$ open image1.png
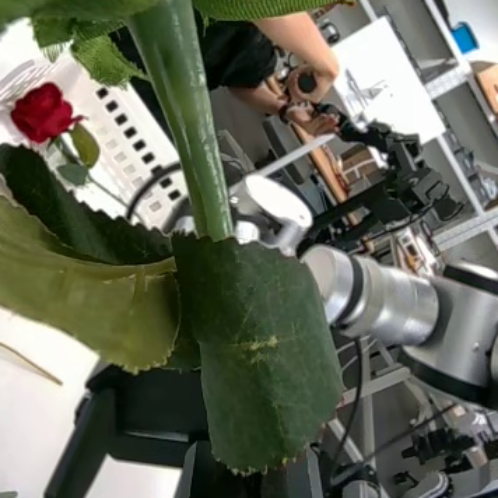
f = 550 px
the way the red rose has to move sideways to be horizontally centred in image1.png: right.
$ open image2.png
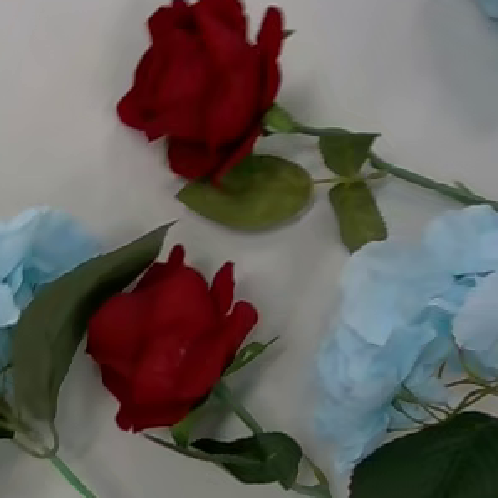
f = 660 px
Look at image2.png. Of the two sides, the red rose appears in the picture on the left.
